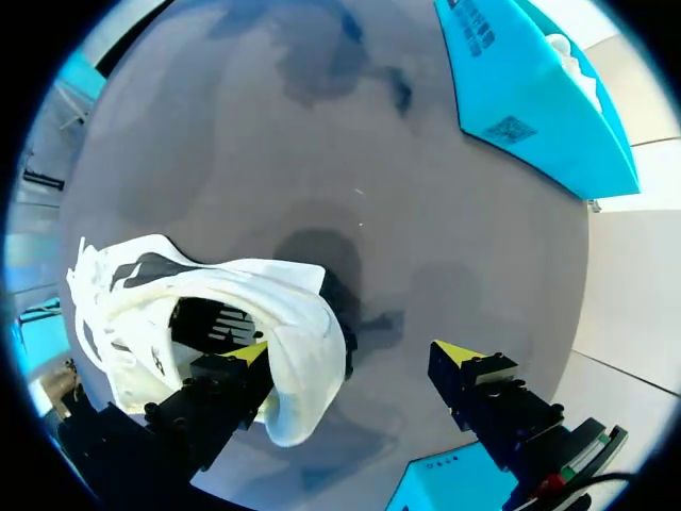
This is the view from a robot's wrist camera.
- How far is the point at 305,427 from where the picture was taken, in centimetres? Format: JSON
- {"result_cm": 6.3}
- Order the point at 438,146 and the point at 263,307 by distance to the camera: which is closest? Format: JSON
- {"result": "point at 263,307"}
- How far is the point at 229,194 from where the picture was taken, in centimetres? Format: JSON
- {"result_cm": 16.1}
- how far away is the point at 394,218 from the point at 229,194
[centimetres] Format: JSON
- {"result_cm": 14.1}
- What is the true 3D distance from the point at 438,146 to the point at 305,427, in centimetres? Format: JSON
- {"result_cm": 23.2}
- Estimate how far from the lens the point at 391,324 is. [centimetres] Format: JSON
- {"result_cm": 18.7}
- What depth would a depth sensor at the camera report for the point at 394,218, in centimetres? Format: JSON
- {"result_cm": 18.2}
